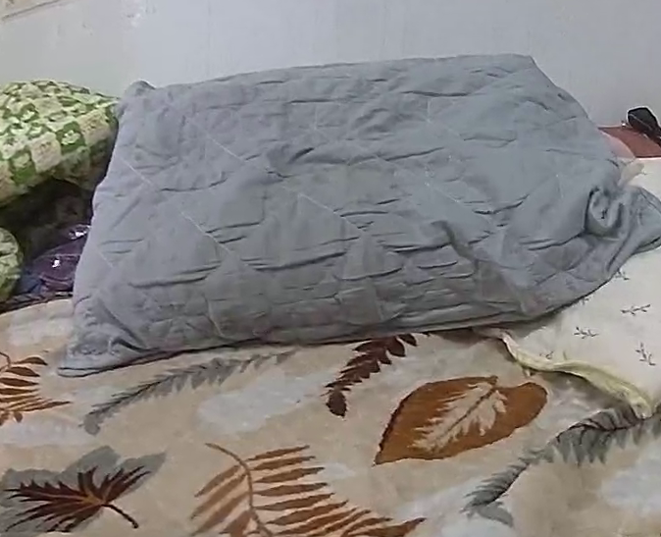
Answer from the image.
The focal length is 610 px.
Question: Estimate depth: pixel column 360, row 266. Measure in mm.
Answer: 584 mm

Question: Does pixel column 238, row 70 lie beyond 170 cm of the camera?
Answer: no

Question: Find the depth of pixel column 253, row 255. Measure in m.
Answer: 0.600 m

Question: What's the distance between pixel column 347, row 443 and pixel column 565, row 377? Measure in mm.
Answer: 217 mm

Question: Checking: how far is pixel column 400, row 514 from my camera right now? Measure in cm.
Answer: 37.2 cm

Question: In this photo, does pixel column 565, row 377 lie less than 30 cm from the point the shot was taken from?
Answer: no

